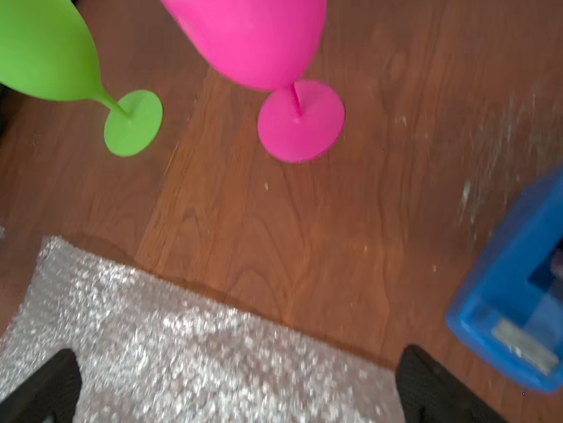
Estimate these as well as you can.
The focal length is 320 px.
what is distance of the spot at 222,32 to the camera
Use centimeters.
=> 14.4 centimeters
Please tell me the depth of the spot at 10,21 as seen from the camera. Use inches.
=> 6.8 inches
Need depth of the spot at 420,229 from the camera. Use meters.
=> 0.236 meters
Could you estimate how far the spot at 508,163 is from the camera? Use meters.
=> 0.234 meters
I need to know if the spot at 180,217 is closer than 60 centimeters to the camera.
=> yep
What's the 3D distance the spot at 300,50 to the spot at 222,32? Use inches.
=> 1.9 inches
